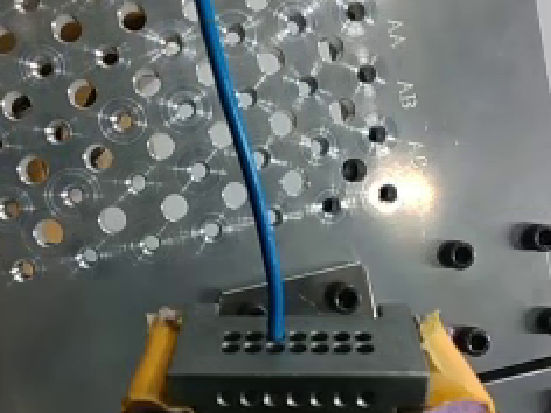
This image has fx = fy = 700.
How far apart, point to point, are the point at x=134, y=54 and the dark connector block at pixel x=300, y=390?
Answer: 14.6 centimeters
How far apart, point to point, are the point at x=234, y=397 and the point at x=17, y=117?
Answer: 14.7 centimeters
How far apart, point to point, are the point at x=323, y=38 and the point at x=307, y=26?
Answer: 0.6 centimeters
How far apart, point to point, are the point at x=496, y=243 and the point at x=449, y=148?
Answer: 3.7 centimeters
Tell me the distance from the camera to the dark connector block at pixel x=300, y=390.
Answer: 10.6 centimeters
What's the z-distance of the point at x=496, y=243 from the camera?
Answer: 23.9 centimeters
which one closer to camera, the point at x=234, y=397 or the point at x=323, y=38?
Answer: The point at x=234, y=397
